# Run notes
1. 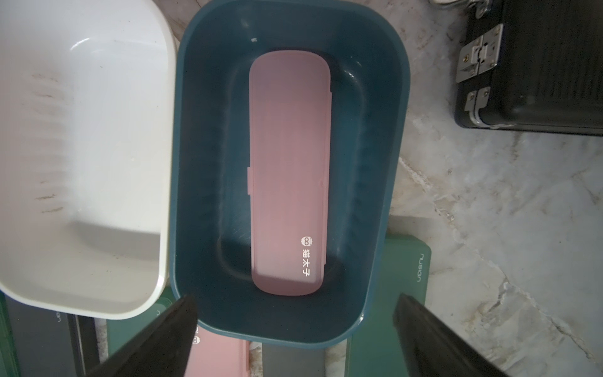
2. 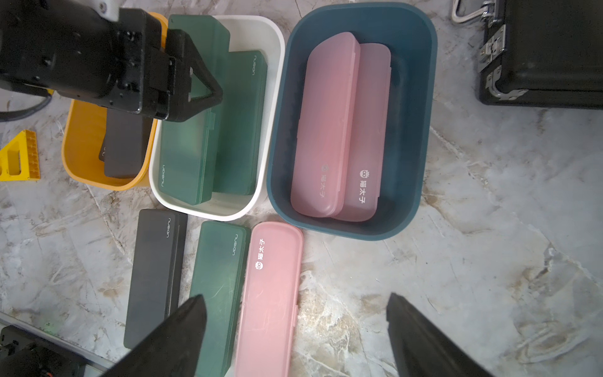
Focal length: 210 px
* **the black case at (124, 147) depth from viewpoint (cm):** 31.0
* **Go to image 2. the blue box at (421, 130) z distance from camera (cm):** 21.8
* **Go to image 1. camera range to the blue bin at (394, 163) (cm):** 15.2
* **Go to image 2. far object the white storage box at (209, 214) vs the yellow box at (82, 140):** yellow box
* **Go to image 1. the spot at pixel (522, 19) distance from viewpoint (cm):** 14.5
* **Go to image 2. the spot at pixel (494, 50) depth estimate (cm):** 23.2
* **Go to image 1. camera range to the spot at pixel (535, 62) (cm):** 14.3
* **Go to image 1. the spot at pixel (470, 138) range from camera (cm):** 21.2
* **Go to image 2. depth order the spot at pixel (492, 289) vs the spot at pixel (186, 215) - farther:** spot at pixel (186, 215)
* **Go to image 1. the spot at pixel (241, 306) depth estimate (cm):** 19.8
